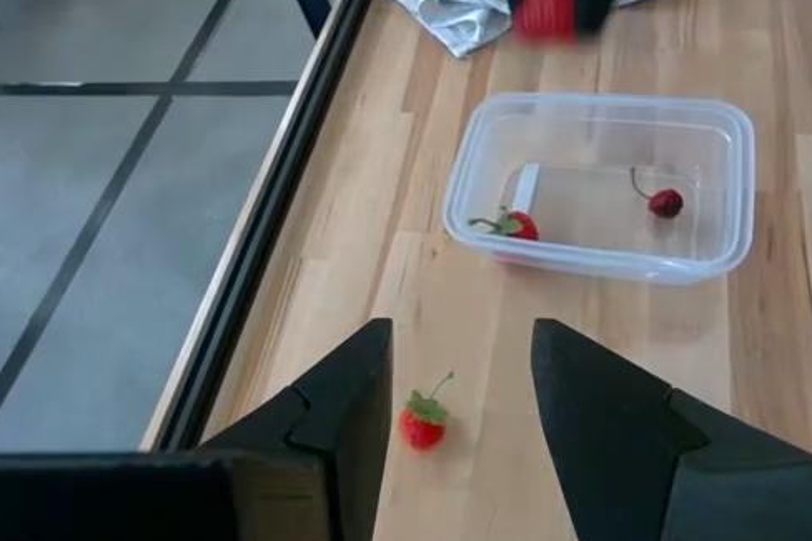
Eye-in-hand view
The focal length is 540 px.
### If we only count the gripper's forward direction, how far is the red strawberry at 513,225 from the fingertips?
10.1 in.

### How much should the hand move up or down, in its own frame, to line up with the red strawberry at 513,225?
2.1 in down.

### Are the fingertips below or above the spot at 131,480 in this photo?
Above.

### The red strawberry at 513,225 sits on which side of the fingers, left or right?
Right.

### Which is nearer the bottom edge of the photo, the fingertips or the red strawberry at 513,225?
The fingertips.

